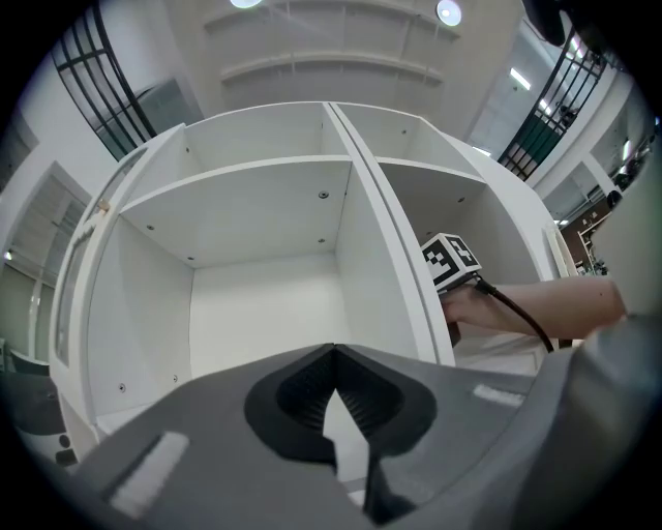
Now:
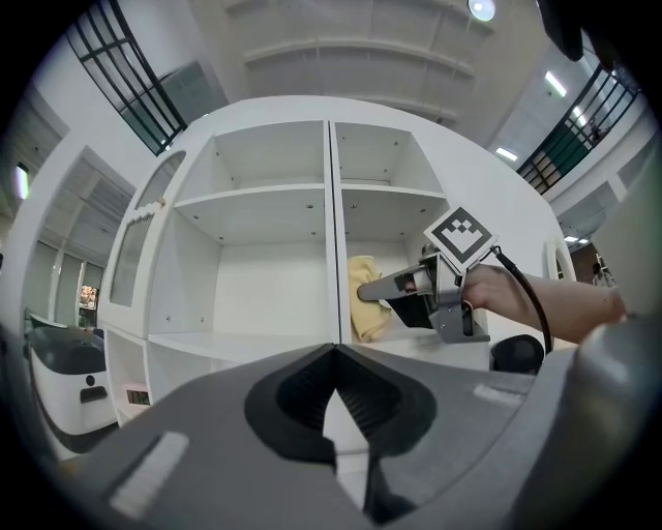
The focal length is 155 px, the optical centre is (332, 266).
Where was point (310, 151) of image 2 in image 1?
[305, 142]
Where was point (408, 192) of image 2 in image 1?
[453, 172]
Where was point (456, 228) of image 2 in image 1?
moved
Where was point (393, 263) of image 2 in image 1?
hidden
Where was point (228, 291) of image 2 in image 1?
[206, 333]
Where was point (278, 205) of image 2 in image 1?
[273, 194]
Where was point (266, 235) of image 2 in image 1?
[253, 248]
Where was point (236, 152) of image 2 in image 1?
[211, 147]
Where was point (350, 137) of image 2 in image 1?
[353, 123]
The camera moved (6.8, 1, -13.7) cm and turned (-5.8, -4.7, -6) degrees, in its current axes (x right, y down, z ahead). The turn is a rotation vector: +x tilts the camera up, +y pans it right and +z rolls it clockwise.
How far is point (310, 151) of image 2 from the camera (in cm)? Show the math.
In image 1: (305, 142)
Lens distortion: too large to triangulate
Depth ~ 47.7 cm
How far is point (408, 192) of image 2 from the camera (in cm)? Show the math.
In image 1: (453, 172)
Lens distortion: too large to triangulate
Depth ~ 30.2 cm
